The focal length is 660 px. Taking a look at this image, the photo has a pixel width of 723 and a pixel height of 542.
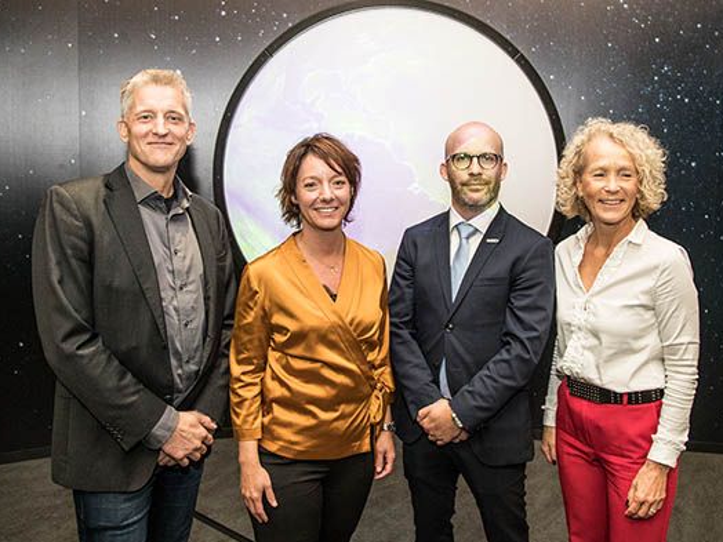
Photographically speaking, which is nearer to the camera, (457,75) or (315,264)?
(315,264)

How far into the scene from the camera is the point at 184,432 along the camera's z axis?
5.65ft

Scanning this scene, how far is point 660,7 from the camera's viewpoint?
2.78 meters

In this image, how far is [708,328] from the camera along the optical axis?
9.34 feet

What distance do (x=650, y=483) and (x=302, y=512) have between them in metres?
0.90

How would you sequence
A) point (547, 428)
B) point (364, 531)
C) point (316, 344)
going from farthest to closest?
point (364, 531) → point (547, 428) → point (316, 344)

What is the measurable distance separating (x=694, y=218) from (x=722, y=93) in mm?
542

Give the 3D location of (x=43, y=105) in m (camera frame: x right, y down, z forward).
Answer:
(-1.36, -0.71, 2.87)

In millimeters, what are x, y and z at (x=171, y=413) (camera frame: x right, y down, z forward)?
(-489, 367, 1716)

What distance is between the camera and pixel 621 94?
2.82 meters

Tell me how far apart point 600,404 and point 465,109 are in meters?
1.56

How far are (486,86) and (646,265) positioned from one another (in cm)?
141

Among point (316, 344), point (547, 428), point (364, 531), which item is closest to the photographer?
point (316, 344)

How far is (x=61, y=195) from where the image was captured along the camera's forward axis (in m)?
1.65

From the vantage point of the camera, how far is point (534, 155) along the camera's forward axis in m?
2.85

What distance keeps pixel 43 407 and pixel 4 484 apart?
0.34 meters

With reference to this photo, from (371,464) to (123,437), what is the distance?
0.65 metres

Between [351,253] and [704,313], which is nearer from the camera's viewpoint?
[351,253]

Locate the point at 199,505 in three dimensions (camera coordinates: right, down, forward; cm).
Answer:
(-71, 103, 291)

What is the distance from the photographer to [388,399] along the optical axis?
185 centimetres

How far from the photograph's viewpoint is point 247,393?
5.61ft

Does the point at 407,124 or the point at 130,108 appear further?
the point at 407,124

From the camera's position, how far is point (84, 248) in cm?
165
